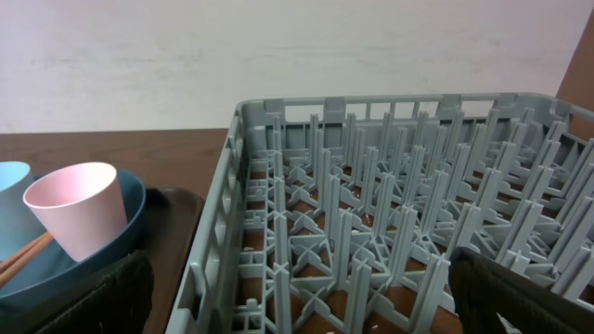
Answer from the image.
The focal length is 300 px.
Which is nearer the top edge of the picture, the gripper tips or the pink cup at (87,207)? The pink cup at (87,207)
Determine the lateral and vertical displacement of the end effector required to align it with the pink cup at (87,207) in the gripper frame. Left: 18.4 cm / down: 7.2 cm
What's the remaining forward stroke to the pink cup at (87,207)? 15.2 cm
